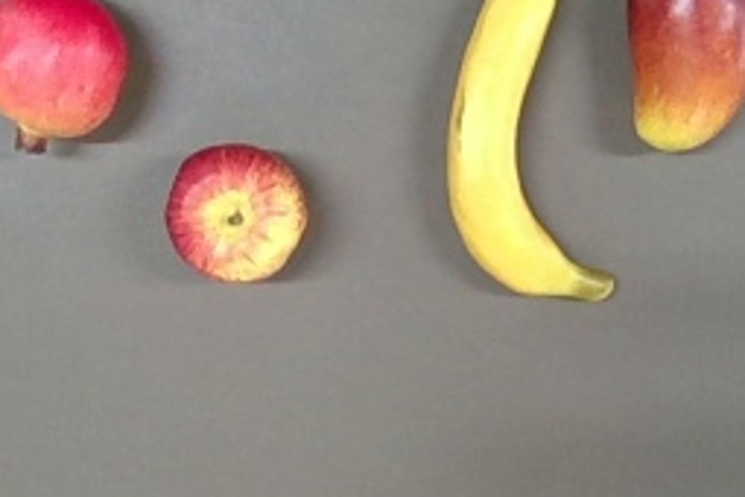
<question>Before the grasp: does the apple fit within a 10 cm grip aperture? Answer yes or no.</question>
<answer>yes</answer>
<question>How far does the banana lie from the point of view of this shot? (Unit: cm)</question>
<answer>about 60 cm</answer>
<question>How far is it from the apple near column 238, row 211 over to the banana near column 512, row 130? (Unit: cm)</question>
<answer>about 15 cm</answer>
